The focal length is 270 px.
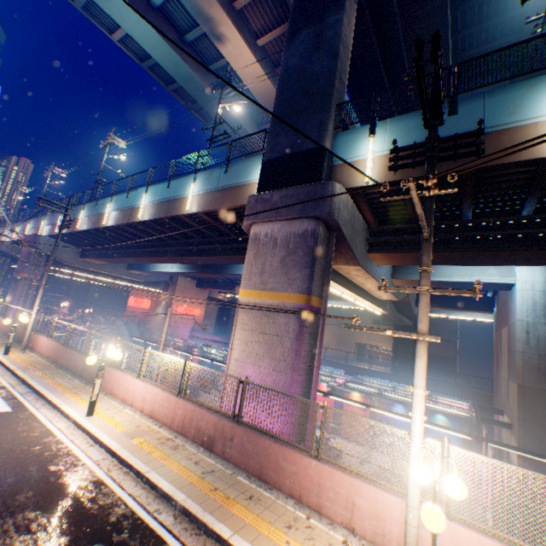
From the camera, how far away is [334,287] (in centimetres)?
1453

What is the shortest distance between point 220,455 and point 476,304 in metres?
24.7

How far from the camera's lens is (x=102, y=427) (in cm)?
846

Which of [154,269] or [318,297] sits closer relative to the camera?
[318,297]

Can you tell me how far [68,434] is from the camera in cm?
813

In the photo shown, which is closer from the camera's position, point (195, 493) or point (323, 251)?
point (195, 493)

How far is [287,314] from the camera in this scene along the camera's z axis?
9.59 m

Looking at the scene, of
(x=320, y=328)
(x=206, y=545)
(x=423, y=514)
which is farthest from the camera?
(x=320, y=328)

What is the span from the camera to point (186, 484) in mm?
6363

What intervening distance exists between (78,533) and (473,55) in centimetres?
3199

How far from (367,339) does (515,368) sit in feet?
120

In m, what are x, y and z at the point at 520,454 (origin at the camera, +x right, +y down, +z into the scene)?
(11.10, 8.12, 12.23)

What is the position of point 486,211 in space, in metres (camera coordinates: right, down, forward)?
(8.25, -2.39, 10.54)

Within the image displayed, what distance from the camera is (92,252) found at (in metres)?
28.7

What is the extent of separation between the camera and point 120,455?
7156 millimetres

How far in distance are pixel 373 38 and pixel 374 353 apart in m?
44.5

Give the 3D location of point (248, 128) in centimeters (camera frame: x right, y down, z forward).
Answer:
(-255, -1515, 2859)

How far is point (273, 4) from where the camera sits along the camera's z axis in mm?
18406

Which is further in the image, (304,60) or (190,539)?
(304,60)

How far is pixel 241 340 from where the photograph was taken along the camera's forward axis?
10422 millimetres

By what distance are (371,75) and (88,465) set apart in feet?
87.7

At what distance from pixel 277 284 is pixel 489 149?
7.63 m

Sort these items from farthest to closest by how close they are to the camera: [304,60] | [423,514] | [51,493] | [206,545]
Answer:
[304,60] → [51,493] → [206,545] → [423,514]
